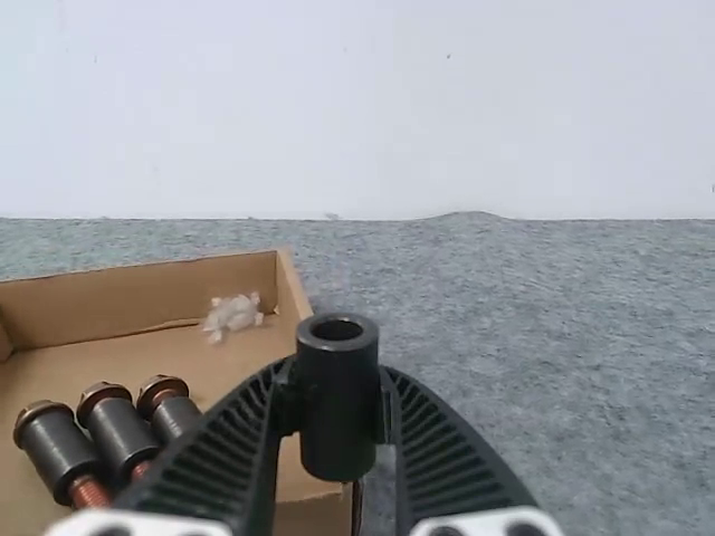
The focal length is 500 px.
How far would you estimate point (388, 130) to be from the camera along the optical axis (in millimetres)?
404

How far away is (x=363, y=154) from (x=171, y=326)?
8.35 inches

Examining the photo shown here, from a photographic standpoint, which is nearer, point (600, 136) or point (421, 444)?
point (421, 444)

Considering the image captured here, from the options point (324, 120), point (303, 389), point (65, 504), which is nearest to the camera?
point (303, 389)

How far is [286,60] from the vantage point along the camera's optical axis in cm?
38.3

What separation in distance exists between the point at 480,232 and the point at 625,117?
5.76 inches

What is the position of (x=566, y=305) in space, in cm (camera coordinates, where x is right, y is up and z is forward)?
(11.8, -2.2, 30.1)

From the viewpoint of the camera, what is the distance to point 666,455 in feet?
0.65

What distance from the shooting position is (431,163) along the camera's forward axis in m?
0.42

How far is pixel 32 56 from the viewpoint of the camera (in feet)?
1.26

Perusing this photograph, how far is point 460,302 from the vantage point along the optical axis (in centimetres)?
30.4

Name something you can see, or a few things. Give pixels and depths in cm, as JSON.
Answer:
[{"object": "upright black sleeve", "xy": [337, 357], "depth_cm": 10.9}]

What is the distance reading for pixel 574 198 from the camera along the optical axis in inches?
16.79

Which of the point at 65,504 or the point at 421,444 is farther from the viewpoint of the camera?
the point at 65,504

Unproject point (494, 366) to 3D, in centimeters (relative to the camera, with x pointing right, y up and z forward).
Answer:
(6.2, -4.8, 24.8)

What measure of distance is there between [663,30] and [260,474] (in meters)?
0.42

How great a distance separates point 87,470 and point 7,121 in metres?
0.36

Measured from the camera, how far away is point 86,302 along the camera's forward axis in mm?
260
